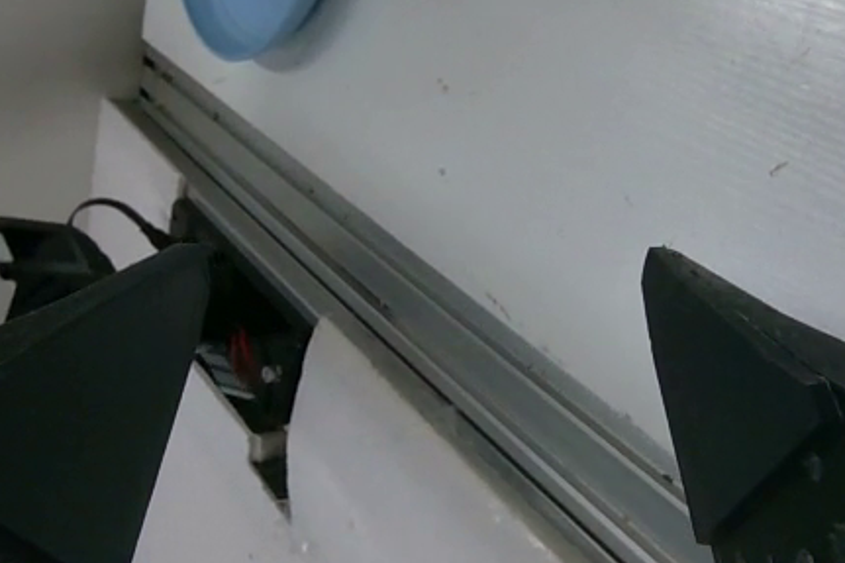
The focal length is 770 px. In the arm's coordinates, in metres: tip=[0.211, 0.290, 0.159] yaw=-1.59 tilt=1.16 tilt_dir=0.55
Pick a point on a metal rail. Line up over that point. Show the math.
Metal rail: pixel (451, 350)
Spot straight below the gripper: (783, 234)
Error right in the image ≈ -0.161 m
Error up in the image ≈ -0.063 m
Image right, in the arm's axes = (cos(yaw), sin(yaw)) = (cos(-1.59), sin(-1.59)) = (-0.019, -1.000)
Image up, in the arm's axes = (-sin(yaw), cos(yaw)) = (1.000, -0.019)
Move = error right × image right + error up × image up = -0.161 × (-0.019, -1.000) + (-0.063) × (1.000, -0.019) = (-0.060, 0.162) m
Goal = tip + move = (0.211, 0.290) + (-0.060, 0.162) = (0.151, 0.452) m
Length of the move = √((-0.060)² + 0.162²) = 0.173 m
Lined up already (within 0.02 m)? 0.173 ≥ 0.02, so no
